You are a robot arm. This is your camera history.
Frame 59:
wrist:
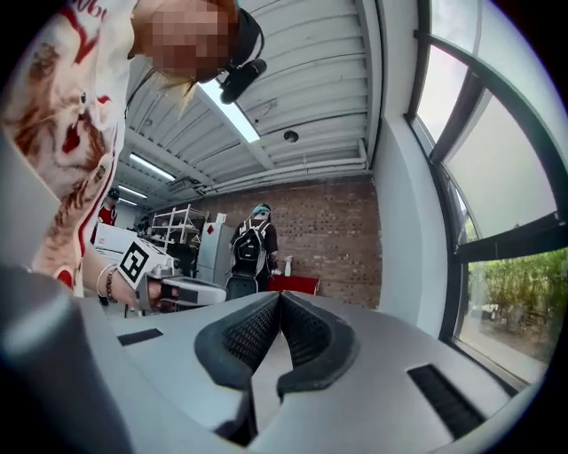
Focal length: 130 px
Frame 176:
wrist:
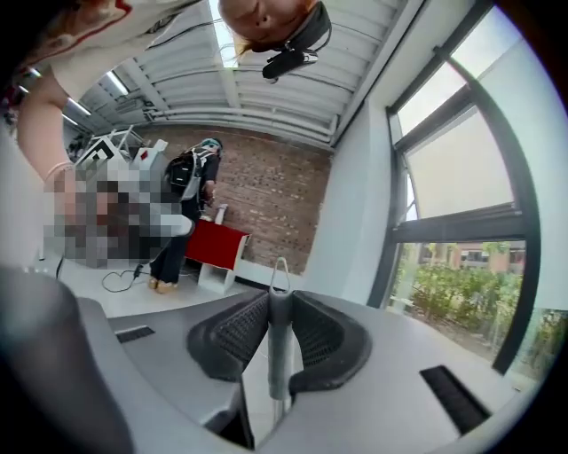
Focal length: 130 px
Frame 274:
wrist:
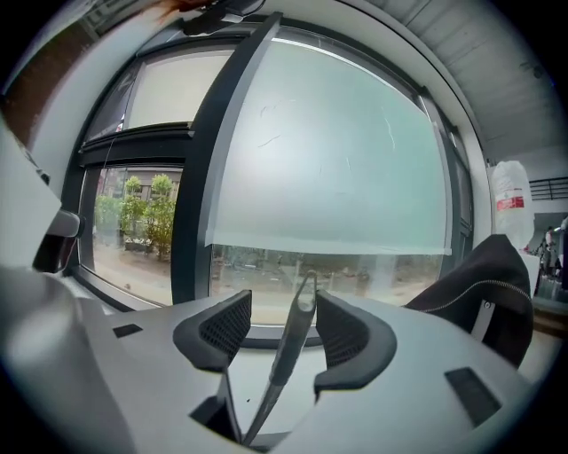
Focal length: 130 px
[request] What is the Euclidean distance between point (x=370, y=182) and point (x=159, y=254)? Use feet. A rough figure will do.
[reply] ~3 feet
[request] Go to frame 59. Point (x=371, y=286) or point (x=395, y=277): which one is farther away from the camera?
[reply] point (x=371, y=286)
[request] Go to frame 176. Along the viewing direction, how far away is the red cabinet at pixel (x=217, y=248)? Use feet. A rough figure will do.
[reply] ~4 feet
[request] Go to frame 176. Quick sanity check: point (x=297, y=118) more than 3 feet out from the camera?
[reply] yes
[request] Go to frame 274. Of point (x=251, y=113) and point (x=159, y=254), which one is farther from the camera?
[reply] point (x=251, y=113)
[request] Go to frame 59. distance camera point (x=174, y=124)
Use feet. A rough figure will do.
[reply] ~5 feet
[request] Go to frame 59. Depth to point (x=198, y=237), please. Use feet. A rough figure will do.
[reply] ~9 feet
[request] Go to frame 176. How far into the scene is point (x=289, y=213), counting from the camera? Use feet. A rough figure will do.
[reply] ~7 feet
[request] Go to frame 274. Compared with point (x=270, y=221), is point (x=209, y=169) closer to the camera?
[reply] yes
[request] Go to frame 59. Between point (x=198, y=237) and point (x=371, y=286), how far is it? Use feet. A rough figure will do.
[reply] ~11 feet
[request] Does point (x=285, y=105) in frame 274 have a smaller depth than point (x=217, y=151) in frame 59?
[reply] yes
